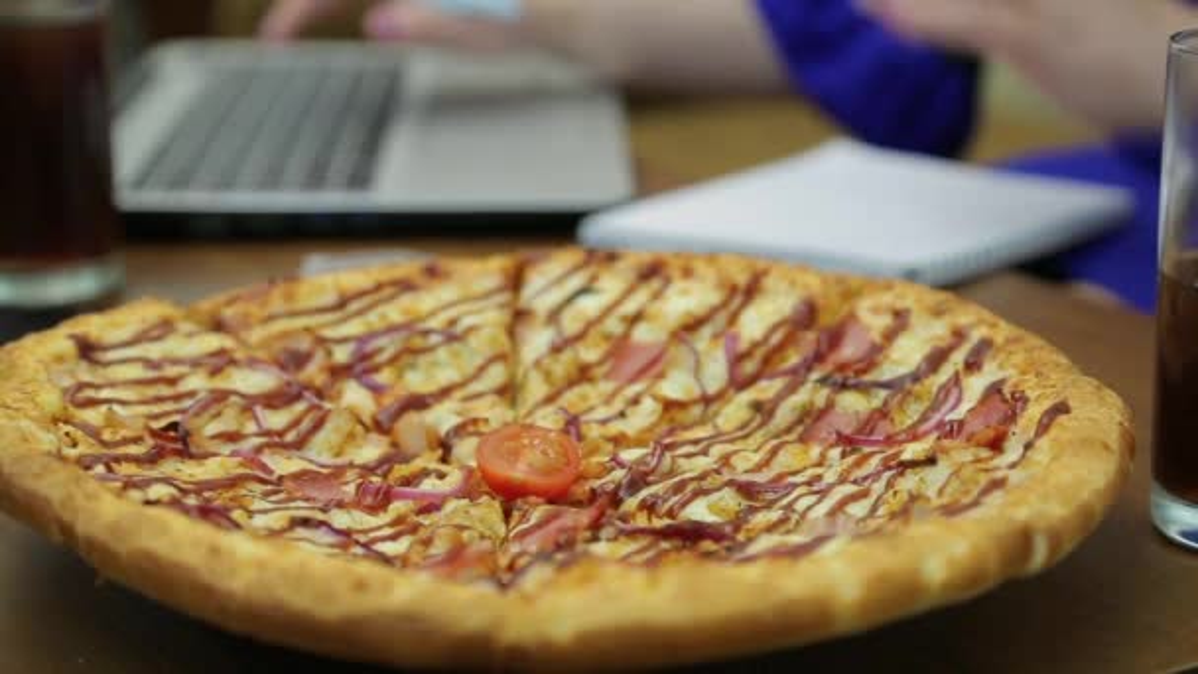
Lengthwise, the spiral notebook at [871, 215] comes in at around 0.3 m.
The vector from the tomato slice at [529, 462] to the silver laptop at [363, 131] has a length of 0.6 m.
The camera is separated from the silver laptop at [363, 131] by 1.4 m.
